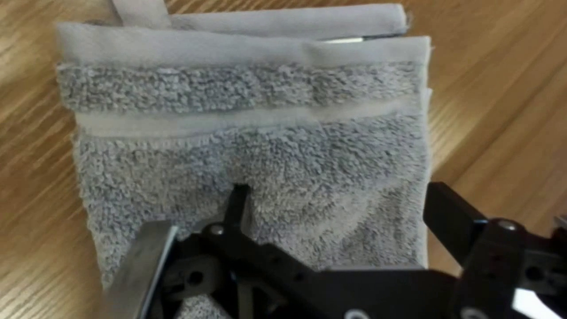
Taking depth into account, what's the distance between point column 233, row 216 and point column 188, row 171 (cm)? Estimated: 3.6 centimetres.
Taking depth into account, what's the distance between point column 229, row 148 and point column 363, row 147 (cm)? Estimated: 6.5 centimetres.
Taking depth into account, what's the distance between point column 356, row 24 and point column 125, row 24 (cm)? Estimated: 10.2 centimetres.
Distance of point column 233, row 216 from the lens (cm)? Close to 12.4 centimetres.
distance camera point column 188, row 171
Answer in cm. About 14.5 centimetres.
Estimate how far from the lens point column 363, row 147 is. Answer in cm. It's roughly 15.9 centimetres from the lens.
